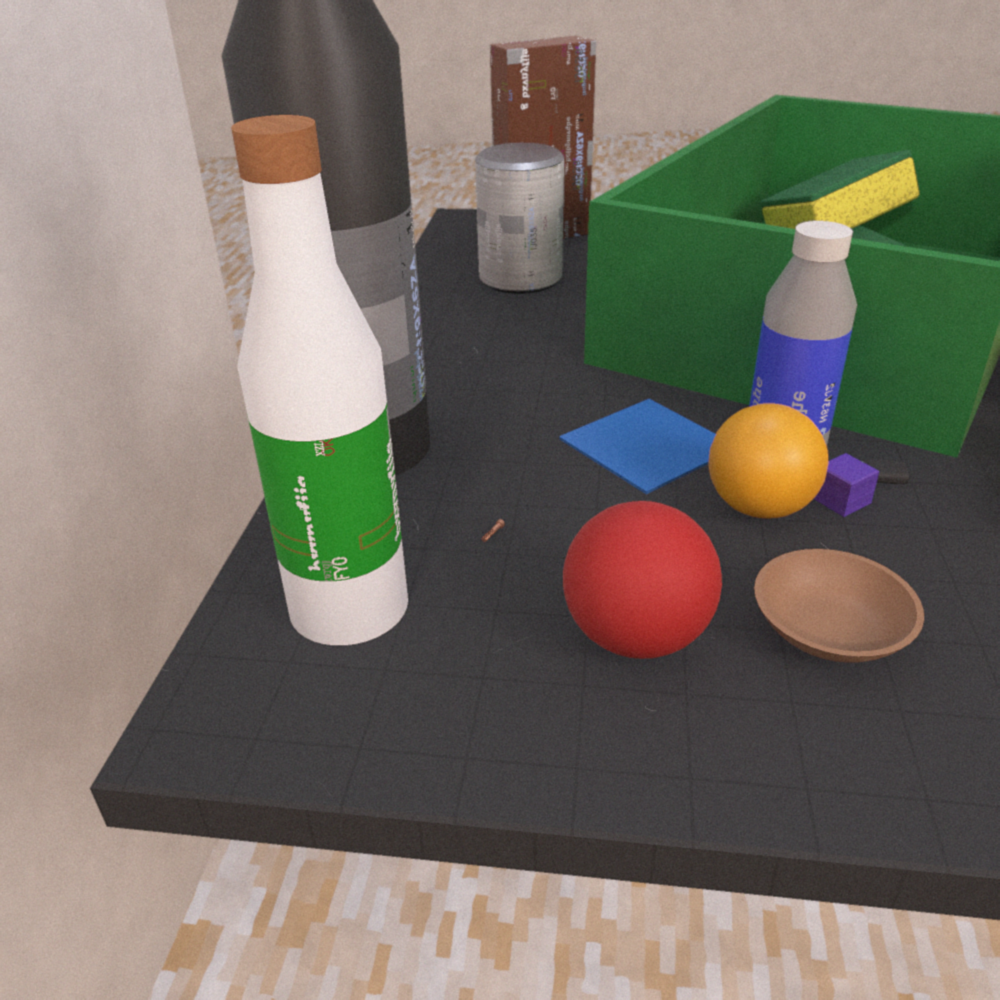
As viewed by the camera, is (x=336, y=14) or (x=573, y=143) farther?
(x=573, y=143)

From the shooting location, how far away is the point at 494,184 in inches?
29.08

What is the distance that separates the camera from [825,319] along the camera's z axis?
50.9 centimetres

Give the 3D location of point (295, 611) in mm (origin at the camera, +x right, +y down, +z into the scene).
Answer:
(-98, 54, 437)

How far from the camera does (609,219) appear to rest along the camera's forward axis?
1.993 feet

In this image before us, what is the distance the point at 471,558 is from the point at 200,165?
12.720 ft

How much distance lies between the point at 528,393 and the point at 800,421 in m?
0.214

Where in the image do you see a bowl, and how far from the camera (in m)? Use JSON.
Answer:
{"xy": [838, 605], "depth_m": 0.447}

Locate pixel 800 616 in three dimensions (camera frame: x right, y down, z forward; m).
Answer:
(0.146, 0.057, 0.441)

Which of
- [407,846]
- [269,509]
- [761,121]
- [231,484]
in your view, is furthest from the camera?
[231,484]

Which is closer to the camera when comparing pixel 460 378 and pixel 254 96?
pixel 254 96

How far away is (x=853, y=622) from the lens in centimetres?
43.7

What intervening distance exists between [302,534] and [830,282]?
32.0cm

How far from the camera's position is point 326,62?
42.1 centimetres

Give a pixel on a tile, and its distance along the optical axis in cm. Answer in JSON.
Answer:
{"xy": [644, 445], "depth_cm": 57.6}

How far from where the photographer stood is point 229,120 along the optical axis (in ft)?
12.725

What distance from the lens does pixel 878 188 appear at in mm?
764

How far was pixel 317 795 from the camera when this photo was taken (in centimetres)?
36.7

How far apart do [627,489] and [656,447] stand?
0.049 metres
